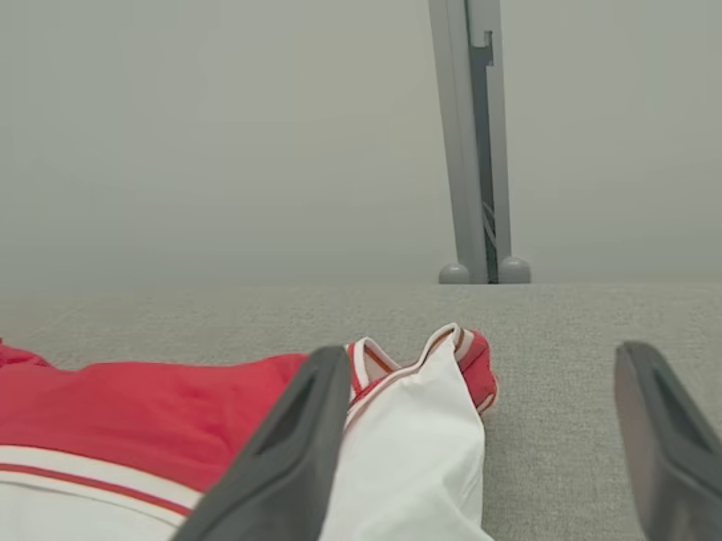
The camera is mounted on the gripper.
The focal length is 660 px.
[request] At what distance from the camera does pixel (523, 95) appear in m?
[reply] 0.708 meters.
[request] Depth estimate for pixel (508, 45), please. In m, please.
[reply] 0.689 meters.
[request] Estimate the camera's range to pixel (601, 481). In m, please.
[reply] 0.283 meters.
